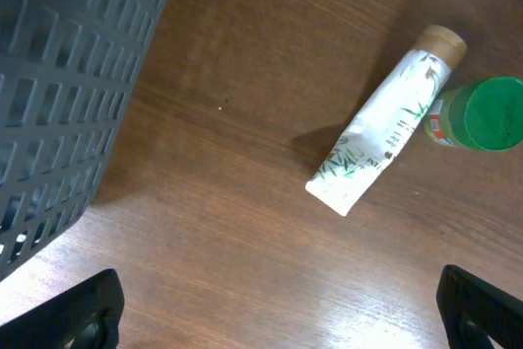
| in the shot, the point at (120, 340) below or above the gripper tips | below |
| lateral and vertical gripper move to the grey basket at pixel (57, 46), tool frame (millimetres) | left: 126, up: 57 |
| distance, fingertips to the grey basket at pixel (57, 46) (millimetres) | 183 |
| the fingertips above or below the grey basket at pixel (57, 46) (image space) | below |
